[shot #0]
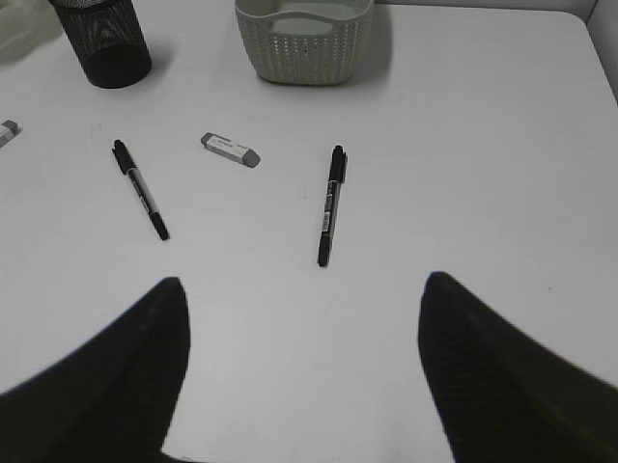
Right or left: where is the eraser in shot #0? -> left
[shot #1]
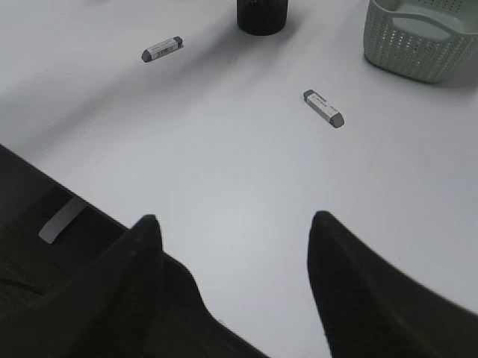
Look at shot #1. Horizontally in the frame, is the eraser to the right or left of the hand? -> right
